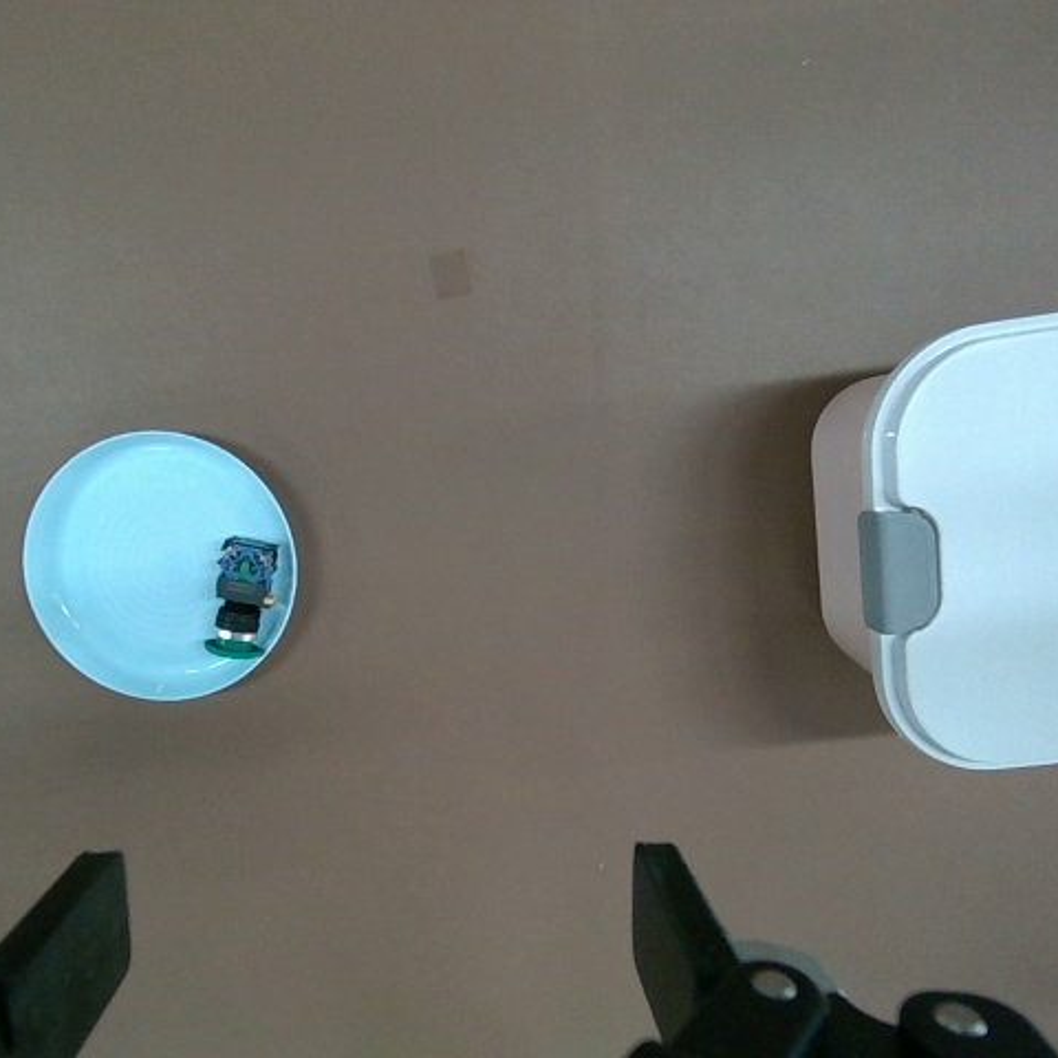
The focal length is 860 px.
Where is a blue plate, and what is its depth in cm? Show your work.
Location: (102, 565)
Opposite edges: (61, 467), (259, 665)
Apparent size = sqrt((259 - 61)^2 + (665 - 467)^2) = 280 px
Real size ≈ 18.6 cm
Distance from the camera = focal length * real size / apparent size = 860 * 18.6 / 280 = 57.1 cm
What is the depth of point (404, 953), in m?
0.63
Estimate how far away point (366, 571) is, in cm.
59.1
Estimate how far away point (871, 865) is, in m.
0.62
